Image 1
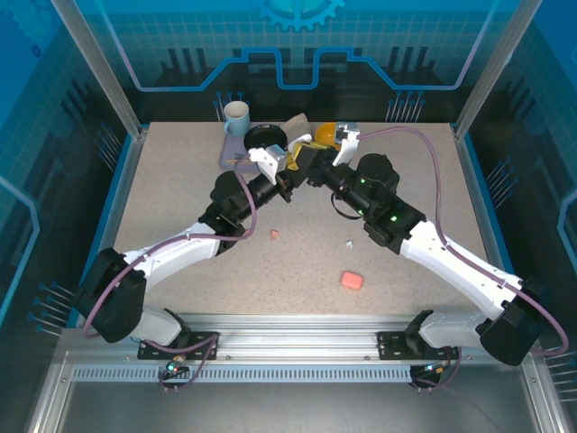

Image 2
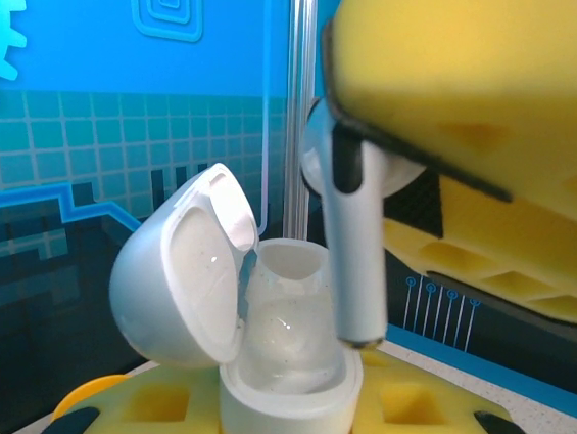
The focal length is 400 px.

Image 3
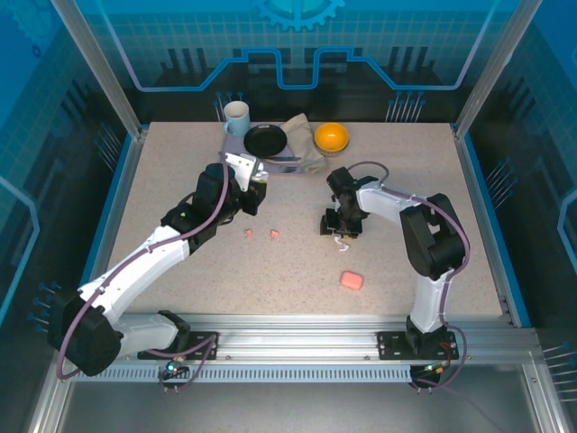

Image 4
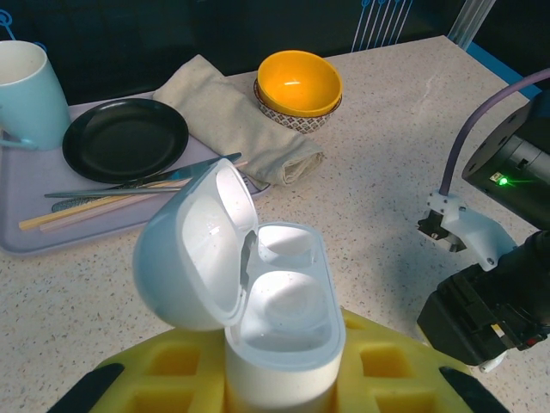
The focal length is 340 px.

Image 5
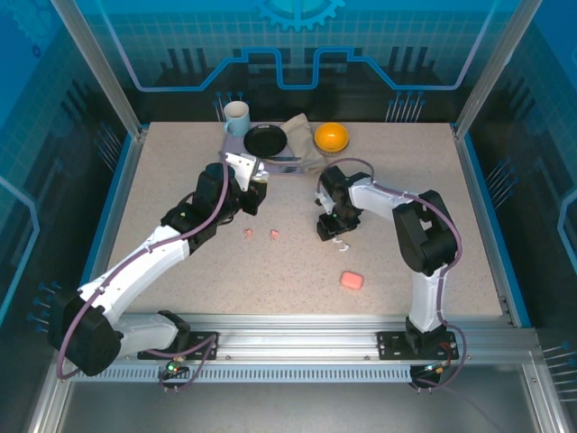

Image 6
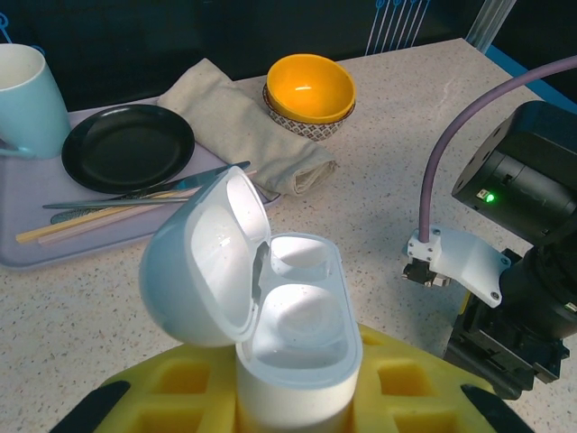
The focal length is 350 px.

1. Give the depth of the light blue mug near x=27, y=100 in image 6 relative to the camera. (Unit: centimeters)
I'd say 35.0 cm.
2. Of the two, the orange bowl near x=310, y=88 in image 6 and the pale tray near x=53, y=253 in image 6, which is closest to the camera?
The pale tray is closest.
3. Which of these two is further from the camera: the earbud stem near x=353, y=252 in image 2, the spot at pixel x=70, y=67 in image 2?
That's the spot at pixel x=70, y=67 in image 2.
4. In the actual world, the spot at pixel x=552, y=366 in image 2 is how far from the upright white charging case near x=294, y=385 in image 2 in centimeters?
About 70.4 cm.
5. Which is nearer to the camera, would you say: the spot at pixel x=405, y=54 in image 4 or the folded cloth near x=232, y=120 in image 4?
The folded cloth near x=232, y=120 in image 4 is the nearer one.
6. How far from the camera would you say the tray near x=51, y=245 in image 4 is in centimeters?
Somewhere near 34.5 cm.
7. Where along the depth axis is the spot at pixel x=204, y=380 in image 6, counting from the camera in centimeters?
The depth is 7.3 cm.
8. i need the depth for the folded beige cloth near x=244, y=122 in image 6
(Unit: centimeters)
Roughly 44.8 cm from the viewpoint.
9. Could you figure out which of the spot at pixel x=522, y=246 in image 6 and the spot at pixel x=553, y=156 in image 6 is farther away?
That's the spot at pixel x=522, y=246 in image 6.
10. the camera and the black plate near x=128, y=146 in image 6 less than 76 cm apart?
yep
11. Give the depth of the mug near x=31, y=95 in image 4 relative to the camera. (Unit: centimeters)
About 35.3 cm from the camera.
